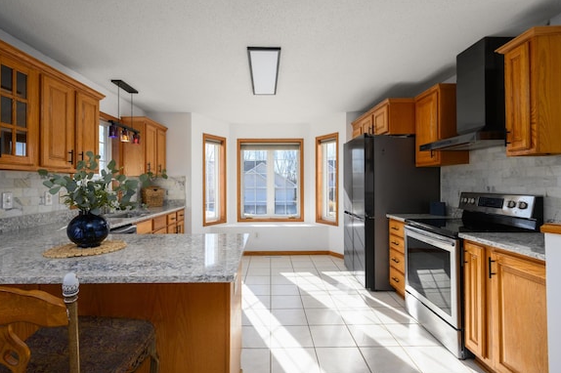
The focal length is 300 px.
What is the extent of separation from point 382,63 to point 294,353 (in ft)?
8.57

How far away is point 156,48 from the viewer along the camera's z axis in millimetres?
2451

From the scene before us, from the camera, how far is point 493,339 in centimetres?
196

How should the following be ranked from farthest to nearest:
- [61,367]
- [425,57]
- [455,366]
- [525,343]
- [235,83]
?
[235,83]
[425,57]
[455,366]
[525,343]
[61,367]

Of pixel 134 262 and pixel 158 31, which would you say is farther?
pixel 158 31

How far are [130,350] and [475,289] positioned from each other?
6.89 feet

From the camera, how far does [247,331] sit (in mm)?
2583

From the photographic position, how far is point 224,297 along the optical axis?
1341 millimetres

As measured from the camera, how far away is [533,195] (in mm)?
2253

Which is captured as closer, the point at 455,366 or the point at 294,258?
the point at 455,366

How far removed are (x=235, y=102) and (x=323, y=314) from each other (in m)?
2.81

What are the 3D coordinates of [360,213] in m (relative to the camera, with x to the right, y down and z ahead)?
(0.94, 0.32, 3.67)

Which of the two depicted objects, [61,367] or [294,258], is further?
[294,258]

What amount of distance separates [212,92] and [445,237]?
2.87 meters

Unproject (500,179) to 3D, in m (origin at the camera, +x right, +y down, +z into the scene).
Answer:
(1.86, -0.06, 2.65)

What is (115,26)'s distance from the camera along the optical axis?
6.87 feet

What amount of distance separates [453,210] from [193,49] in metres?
3.01

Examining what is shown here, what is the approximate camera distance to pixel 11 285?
1355 millimetres

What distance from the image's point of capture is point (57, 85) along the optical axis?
2252mm

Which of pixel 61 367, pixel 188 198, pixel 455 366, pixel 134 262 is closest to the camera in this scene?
pixel 61 367

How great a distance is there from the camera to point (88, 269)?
1.19 meters

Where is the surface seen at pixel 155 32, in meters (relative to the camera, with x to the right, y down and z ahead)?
(-0.92, -1.14, 2.19)

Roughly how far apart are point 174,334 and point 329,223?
157 inches
